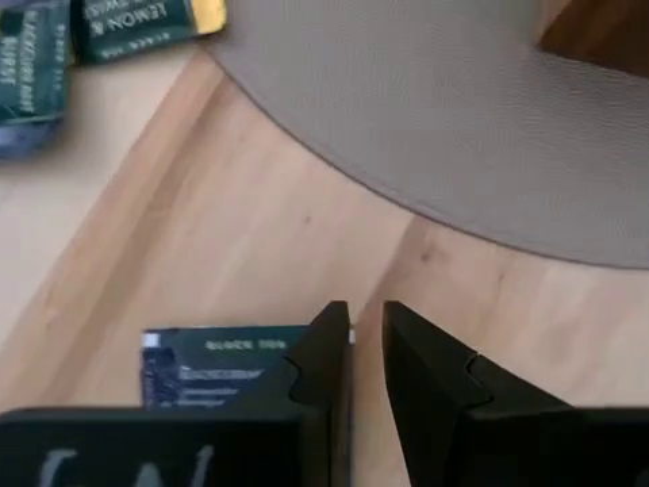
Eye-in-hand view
How far does the hand have to reach forward to get level with the blue sachet @ (223, 365)? [inches] 0.6 inches
Please state the horizontal and vertical adjustment that aligns the gripper's axis with the blue sachet @ (223, 365). [inches] Left: 1.6 inches / down: 0.9 inches
